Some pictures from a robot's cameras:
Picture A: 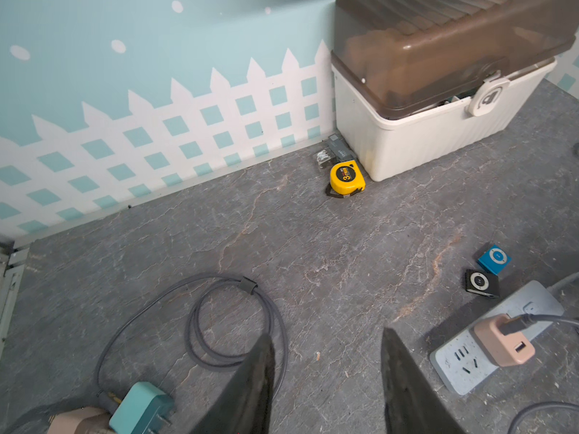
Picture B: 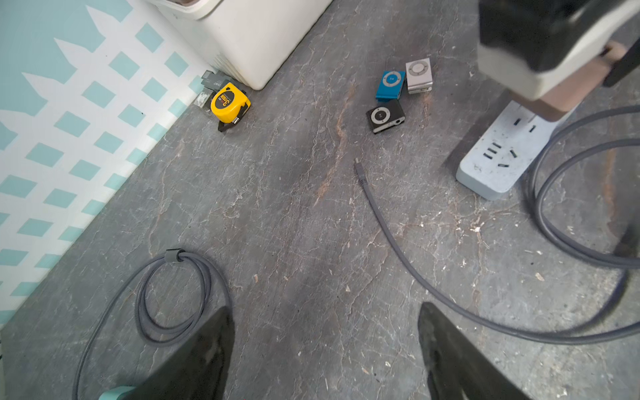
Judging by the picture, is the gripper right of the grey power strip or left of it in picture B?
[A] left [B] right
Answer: A
